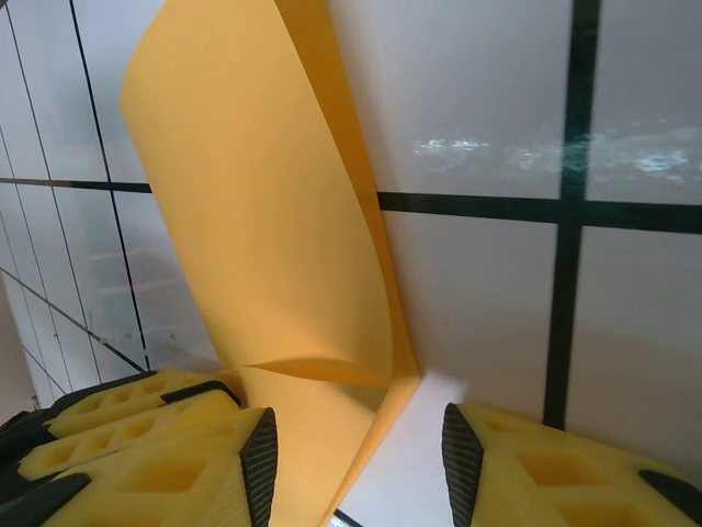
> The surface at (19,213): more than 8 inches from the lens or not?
yes
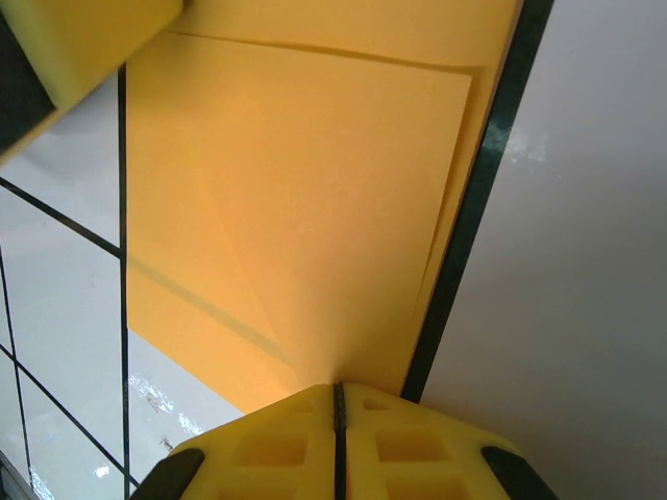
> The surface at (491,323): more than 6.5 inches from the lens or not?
no
